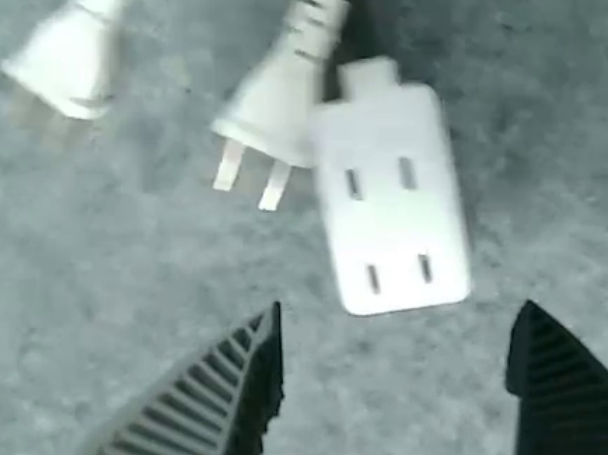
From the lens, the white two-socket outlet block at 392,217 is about 0.150m away.
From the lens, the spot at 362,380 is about 0.184m away.
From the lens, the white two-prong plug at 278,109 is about 0.159m away.
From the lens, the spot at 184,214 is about 0.181m away.
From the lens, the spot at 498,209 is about 0.158m away.
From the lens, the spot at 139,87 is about 0.174m away.
